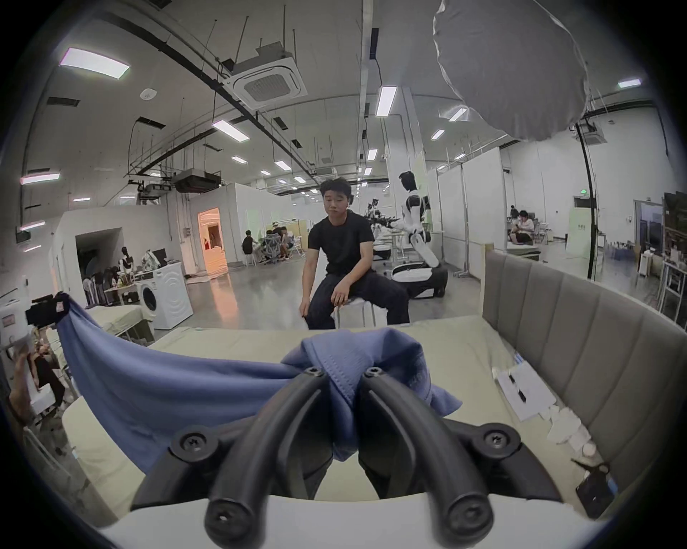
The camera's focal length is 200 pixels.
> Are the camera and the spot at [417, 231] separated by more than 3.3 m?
No.
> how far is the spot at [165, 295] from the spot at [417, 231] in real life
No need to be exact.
Approx. 3.4 m.
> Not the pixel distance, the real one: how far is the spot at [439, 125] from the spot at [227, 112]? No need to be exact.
Approx. 6.5 m.
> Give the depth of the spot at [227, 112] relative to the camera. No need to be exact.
Approx. 3.1 m.
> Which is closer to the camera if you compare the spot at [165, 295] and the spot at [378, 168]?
The spot at [165, 295].
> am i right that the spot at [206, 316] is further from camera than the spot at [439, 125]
No.
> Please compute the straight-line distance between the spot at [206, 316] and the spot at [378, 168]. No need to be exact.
Approx. 7.2 m.
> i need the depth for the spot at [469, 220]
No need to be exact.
Approx. 2.7 m.
